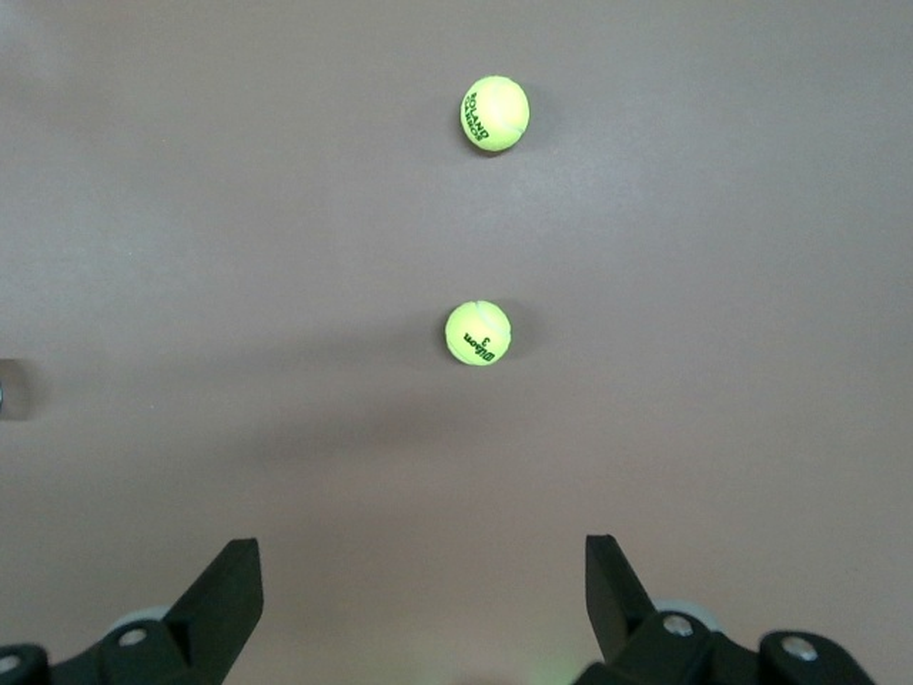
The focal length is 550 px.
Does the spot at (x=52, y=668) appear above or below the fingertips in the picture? below
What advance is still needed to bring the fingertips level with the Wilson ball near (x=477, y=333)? 399 millimeters
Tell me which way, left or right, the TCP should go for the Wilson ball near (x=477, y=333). right
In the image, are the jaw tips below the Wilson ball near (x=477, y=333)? yes
